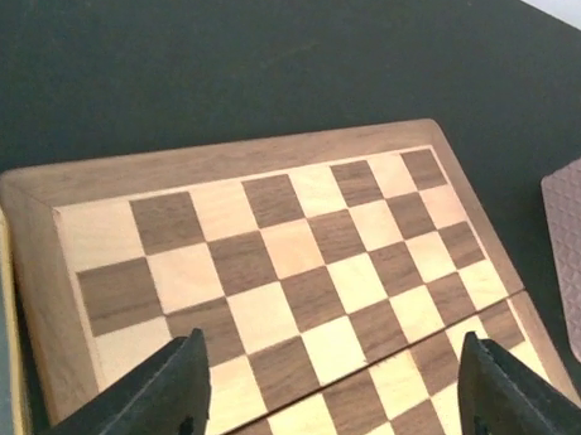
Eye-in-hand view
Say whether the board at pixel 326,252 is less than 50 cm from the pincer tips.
Yes.
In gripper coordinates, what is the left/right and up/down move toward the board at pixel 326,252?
Left 0.7 cm, down 8.2 cm.
